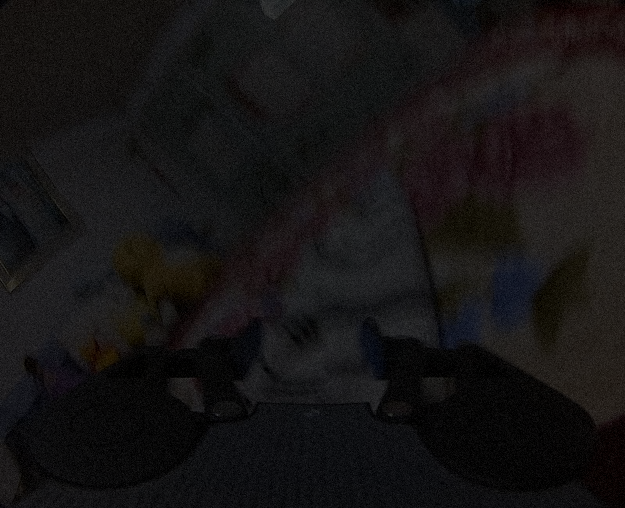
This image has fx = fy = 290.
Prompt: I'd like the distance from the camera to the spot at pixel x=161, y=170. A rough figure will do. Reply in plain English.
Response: Seen from the camera, the spot at pixel x=161, y=170 lies at a depth of 225 centimeters.

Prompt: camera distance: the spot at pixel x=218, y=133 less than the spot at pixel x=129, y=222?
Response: No

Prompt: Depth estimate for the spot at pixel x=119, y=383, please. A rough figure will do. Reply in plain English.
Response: The spot at pixel x=119, y=383 lies at roughly 6 centimeters from the camera.

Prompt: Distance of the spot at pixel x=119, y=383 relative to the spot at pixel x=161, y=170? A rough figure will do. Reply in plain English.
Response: The direct distance between the spot at pixel x=161, y=170 and the spot at pixel x=119, y=383 works out to 266 centimeters.

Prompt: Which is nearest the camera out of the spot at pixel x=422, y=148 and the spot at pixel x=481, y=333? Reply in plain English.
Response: Between the spot at pixel x=481, y=333 and the spot at pixel x=422, y=148, the nearer to the camera turns out to be the spot at pixel x=481, y=333.

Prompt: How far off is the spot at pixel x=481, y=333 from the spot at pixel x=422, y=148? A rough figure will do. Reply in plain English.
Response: The distance from the spot at pixel x=422, y=148 to the spot at pixel x=481, y=333 is 38 centimeters.

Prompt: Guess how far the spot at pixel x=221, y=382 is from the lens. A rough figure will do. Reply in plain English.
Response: The camera is separated from the spot at pixel x=221, y=382 by 7 centimeters.

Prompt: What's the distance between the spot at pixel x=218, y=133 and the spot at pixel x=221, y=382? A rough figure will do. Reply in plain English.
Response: The 3D distance between the spot at pixel x=218, y=133 and the spot at pixel x=221, y=382 comes to 259 centimeters.

